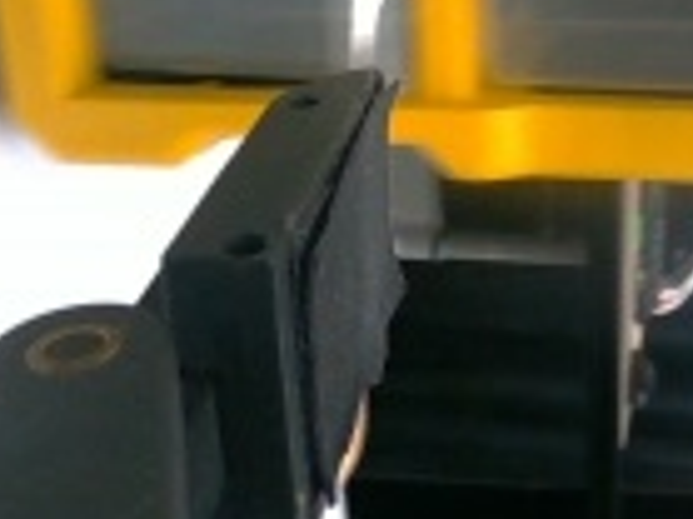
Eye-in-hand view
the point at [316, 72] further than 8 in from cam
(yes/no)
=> Yes.
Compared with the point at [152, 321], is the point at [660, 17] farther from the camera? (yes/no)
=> Yes.
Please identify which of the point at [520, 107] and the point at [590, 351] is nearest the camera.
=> The point at [520, 107].
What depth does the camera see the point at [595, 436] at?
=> Roughly 51.5 in.
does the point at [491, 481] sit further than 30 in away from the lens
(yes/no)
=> Yes.
